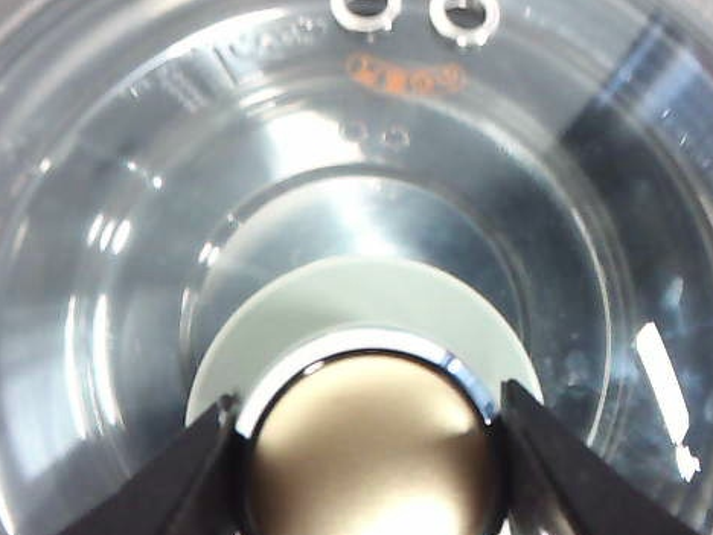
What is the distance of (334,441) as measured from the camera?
0.11m

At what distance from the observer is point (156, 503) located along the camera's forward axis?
0.09m

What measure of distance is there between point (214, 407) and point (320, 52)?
118 mm

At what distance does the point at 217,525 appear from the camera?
10.4cm

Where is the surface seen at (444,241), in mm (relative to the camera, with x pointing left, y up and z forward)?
(-34, 10, 270)

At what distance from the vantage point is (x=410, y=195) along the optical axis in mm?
269

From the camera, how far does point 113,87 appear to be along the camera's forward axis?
184 millimetres

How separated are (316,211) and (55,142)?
104 millimetres

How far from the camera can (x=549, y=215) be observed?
0.858 ft

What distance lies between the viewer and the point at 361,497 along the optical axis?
0.365ft

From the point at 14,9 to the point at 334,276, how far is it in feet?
0.82

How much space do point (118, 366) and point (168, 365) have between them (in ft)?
0.06

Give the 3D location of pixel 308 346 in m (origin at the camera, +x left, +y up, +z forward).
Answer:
(0.008, -0.013, 0.113)

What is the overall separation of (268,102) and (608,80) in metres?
0.10

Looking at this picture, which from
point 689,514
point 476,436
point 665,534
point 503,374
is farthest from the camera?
point 689,514

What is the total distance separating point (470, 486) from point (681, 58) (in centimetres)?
12.7

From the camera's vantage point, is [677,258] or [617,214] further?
[617,214]

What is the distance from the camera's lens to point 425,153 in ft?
0.85

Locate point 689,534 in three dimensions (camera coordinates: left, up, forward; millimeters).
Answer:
(-38, -31, 80)

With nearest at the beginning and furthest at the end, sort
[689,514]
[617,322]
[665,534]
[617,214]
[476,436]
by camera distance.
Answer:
1. [665,534]
2. [476,436]
3. [689,514]
4. [617,214]
5. [617,322]

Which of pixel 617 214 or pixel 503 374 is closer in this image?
pixel 503 374

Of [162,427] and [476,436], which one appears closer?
[476,436]

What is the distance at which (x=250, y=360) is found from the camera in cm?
13.1
